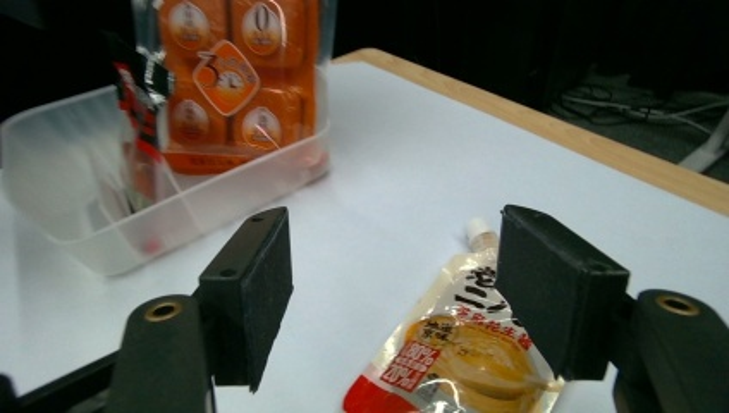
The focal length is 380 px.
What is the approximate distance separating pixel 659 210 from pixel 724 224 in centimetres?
4.1

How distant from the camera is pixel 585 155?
14.43 inches

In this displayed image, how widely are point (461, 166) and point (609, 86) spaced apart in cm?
192.4

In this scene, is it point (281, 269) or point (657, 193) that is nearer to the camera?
point (281, 269)

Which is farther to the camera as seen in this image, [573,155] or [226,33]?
[573,155]

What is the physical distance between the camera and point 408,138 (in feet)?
1.30

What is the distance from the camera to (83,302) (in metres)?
0.27

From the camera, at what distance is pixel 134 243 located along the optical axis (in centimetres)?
27.5

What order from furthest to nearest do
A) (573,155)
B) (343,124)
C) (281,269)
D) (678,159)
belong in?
(678,159), (343,124), (573,155), (281,269)

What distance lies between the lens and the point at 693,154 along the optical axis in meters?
1.34

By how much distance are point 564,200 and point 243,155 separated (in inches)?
11.05

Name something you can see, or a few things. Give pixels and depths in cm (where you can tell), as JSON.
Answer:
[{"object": "clear plastic bin", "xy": [78, 214]}, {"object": "spouted sauce pouch", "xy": [461, 343], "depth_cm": 21.0}]

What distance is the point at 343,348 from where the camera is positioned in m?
0.23

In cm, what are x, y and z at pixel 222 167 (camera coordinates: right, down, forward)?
(-13.2, -3.6, 34.9)

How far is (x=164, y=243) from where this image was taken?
0.29 m

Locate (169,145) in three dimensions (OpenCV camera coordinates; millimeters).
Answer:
(-181, -57, 346)

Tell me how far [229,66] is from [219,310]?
29.9 cm

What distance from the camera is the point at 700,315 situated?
0.06 metres
